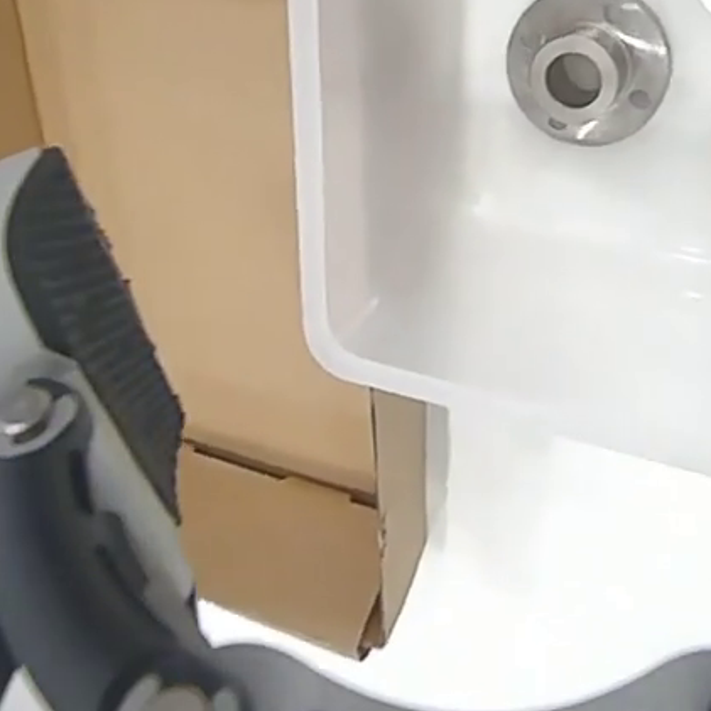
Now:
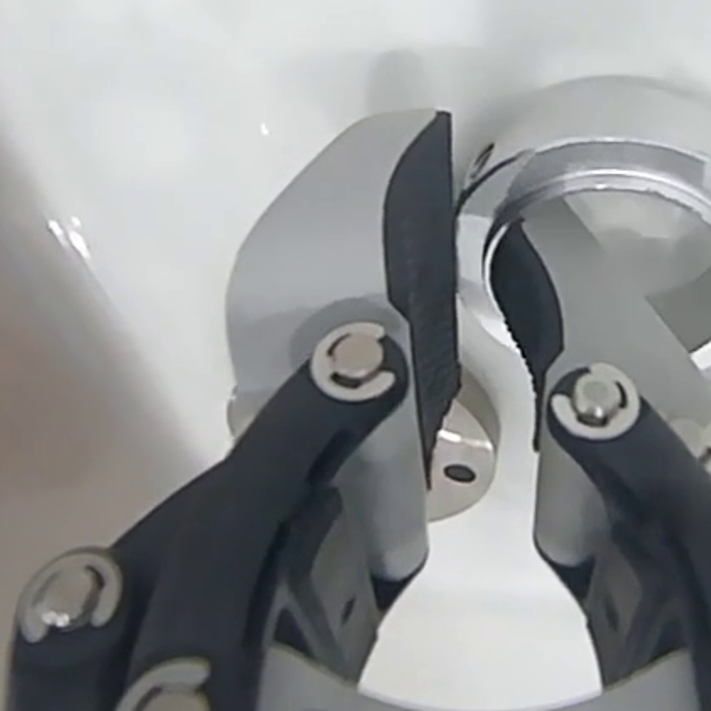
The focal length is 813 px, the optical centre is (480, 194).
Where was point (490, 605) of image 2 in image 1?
[603, 247]
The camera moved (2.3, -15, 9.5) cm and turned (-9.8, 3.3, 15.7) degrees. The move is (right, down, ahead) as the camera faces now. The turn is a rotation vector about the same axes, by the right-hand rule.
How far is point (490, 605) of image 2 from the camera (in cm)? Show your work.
Match in image 1: (603, 247)
Lens distortion: small
Corrected for the turn = (603, 247) rotated by (9.8, -3.3, -15.7) degrees = (547, 80)
Disparity in y = 80 − 605 = -525 px
Pixels from centre = 80 − 194 = -114 px
Depth = (focal length × move down − pixels from centre × move ahead) / disparity = (813 × (-15) − (-114) × 9.5) / (-525) = (-12195 − (-1083)) / (-525) = -11112 / (-525) = 21.2 cm
